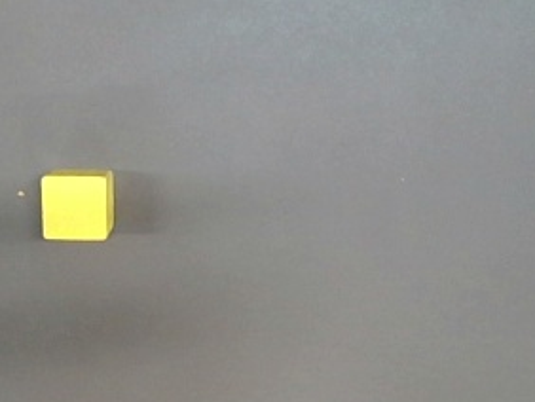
- How much is the width of the yellow block?
- It's about 0.053 meters across.
- Tell me the distance from the viewpoint to the yellow block.
- It's 0.550 meters away.
